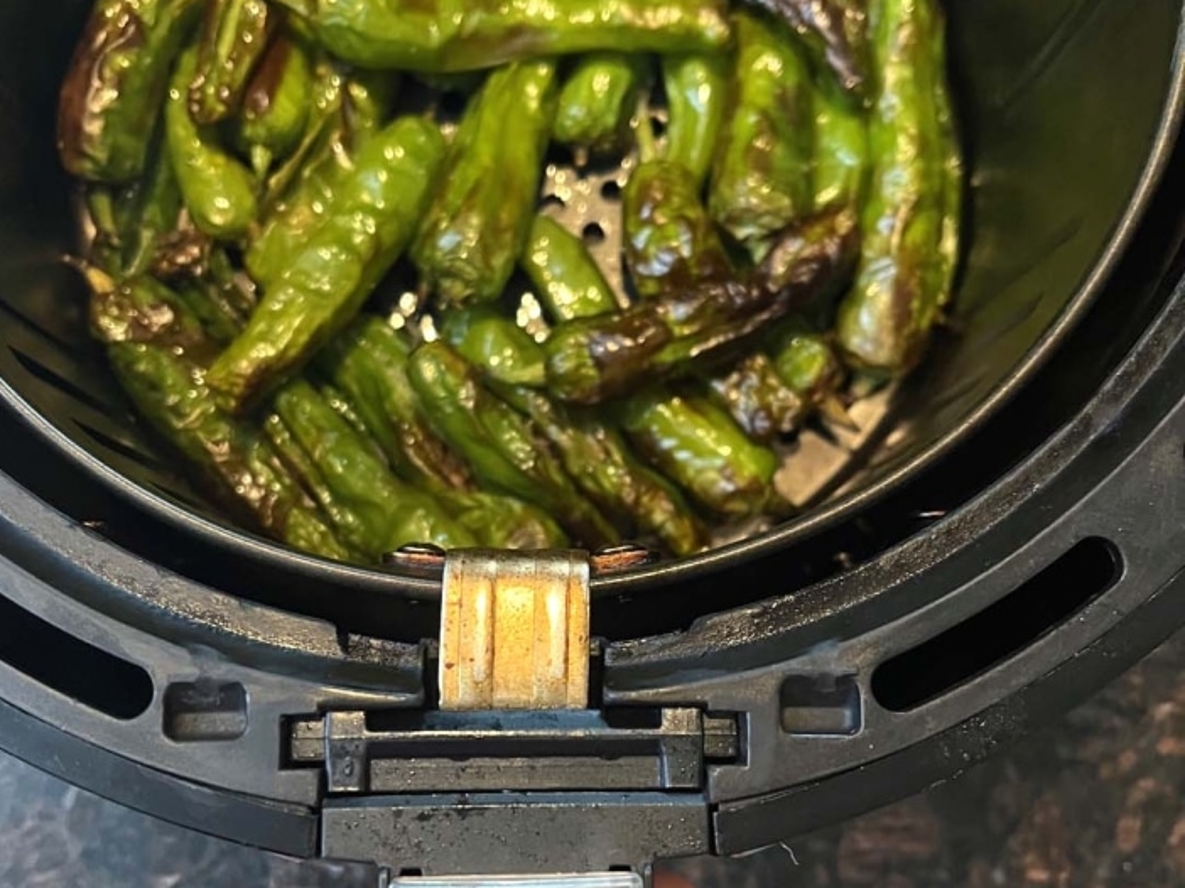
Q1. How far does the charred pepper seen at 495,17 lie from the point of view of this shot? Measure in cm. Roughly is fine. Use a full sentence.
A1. From the viewpoint of this photo, the charred pepper seen at 495,17 is 41 centimeters away.

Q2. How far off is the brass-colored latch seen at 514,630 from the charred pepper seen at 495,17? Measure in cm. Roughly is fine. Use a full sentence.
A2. Taking depth into account, the charred pepper seen at 495,17 and the brass-colored latch seen at 514,630 are 17 centimeters apart.

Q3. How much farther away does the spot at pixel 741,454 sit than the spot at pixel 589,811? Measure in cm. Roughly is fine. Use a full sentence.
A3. Along the depth axis, the spot at pixel 741,454 lies beyond the spot at pixel 589,811 by 11 centimeters.

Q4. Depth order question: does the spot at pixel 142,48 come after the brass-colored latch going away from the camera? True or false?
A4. true

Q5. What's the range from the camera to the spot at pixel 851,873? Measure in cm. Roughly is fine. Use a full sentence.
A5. From the lens, the spot at pixel 851,873 is about 39 centimeters away.

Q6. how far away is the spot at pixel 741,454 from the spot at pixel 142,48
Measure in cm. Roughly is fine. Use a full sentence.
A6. The real-world distance between the spot at pixel 142,48 and the spot at pixel 741,454 is approximately 15 centimeters.

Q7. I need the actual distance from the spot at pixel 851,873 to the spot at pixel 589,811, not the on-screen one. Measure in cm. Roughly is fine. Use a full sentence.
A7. Going straight from the spot at pixel 851,873 to the spot at pixel 589,811 covers 13 centimeters.

